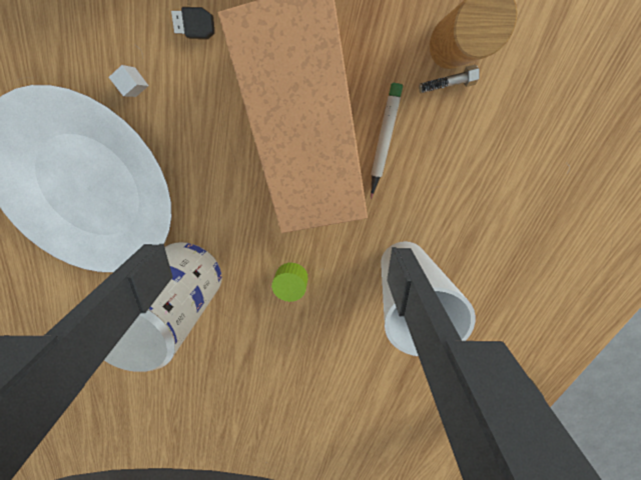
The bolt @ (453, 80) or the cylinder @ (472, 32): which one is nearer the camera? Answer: cylinder
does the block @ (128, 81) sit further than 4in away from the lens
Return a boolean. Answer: true
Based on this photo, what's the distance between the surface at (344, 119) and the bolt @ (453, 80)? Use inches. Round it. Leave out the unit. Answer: 4
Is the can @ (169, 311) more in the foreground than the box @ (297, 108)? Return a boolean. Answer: false
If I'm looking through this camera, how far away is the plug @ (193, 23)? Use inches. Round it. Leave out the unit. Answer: 9
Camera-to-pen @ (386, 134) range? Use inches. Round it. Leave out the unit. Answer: 10
